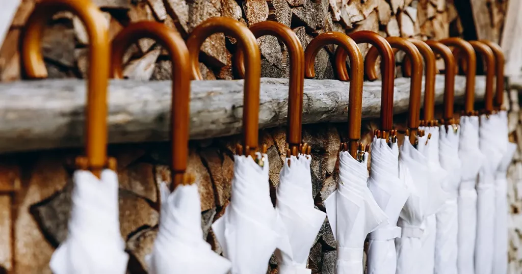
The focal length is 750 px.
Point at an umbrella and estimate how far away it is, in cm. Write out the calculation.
Location: (294, 163)
Endpoints: (280, 23), (303, 271)
Apparent span = √((303 - 280)² + (271 - 23)²) = 249 px
Actual span ≈ 36.9 cm
Distance from the camera = focal length × actual span / apparent span = 750 × 36.9 / 249 = 111.1 cm
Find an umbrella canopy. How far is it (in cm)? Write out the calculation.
Location: (297, 214)
Endpoints: (296, 272), (299, 154)
Apparent span = √((299 - 296)² + (272 - 154)²) = 118 px
Actual span ≈ 17.4 cm
Distance from the camera = focal length × actual span / apparent span = 750 × 17.4 / 118 = 110.6 cm
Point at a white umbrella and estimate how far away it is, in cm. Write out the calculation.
Location: (352, 212)
Endpoints: (351, 273), (360, 149)
Apparent span = √((360 - 351)² + (273 - 149)²) = 124 px
Actual span ≈ 19.8 cm
Distance from the camera = focal length × actual span / apparent span = 750 × 19.8 / 124 = 119.8 cm
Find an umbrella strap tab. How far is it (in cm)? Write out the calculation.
Location: (386, 234)
Endpoints: (368, 236), (400, 231)
Apparent span = √((400 - 368)² + (236 - 231)²) = 32 px
Actual span ≈ 5.8 cm
Distance from the camera = focal length × actual span / apparent span = 750 × 5.8 / 32 = 135.9 cm
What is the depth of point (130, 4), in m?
1.07
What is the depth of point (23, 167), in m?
0.95
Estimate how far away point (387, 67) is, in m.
1.27
